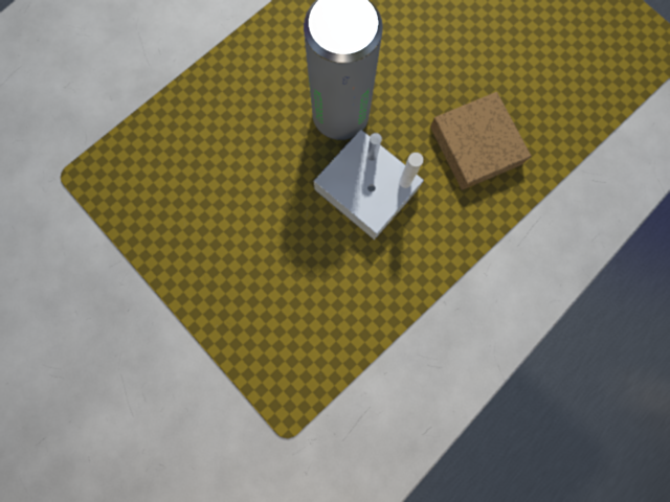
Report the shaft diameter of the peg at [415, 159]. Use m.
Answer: Approximately 0.01 metres.
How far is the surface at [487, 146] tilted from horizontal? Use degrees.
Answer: Approximately 0°.
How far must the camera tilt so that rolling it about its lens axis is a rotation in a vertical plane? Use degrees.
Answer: Approximately 80°.
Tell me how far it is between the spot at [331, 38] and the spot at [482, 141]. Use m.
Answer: Approximately 0.18 metres.
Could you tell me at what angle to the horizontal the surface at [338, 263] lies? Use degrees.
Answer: Approximately 0°.
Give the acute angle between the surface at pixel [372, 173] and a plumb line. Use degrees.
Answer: Approximately 90°.
